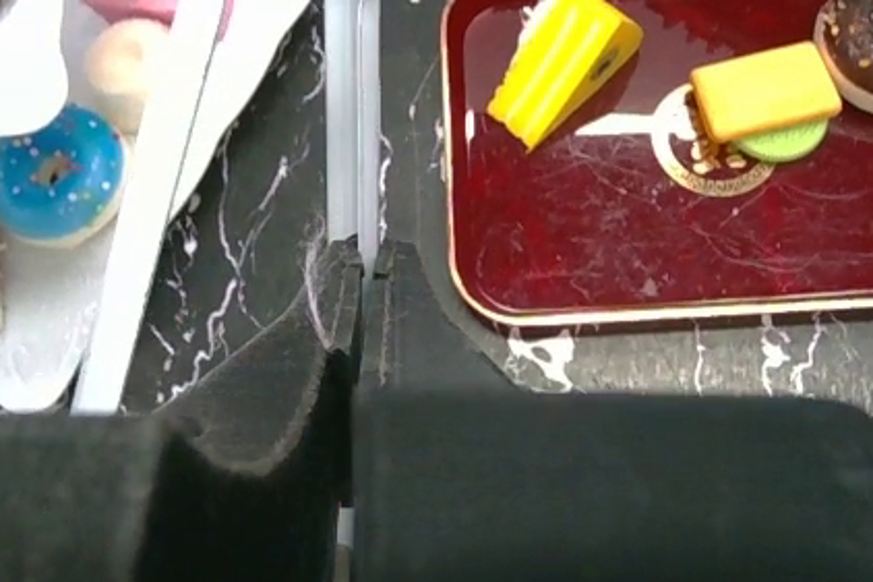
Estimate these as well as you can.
**Question:** Between the yellow slice located at (766, 92) and the red tray located at (625, 226), what's the distance?
**Answer:** ~82 mm

**Question:** In the real world, how wide is the yellow slice located at (766, 92)?
**Answer:** ~34 mm

**Question:** length the yellow slice located at (766, 92) please
**Answer:** ~56 mm

**Question:** What distance separates the yellow slice located at (766, 92) from the camera?
**Answer:** ~381 mm

